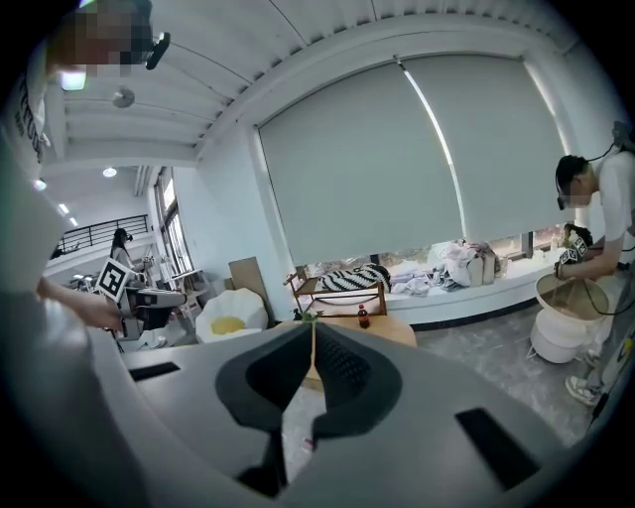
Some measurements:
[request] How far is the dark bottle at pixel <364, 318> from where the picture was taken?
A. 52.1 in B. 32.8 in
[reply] B
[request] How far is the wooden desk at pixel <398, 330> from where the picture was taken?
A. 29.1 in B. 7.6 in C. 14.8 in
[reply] A
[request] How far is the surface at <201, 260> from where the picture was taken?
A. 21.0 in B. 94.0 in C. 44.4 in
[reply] B
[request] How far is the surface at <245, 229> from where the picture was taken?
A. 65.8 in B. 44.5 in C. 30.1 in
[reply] A
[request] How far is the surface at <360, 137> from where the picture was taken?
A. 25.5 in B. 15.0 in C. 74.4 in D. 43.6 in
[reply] D
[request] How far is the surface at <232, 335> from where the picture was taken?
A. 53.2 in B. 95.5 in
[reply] A
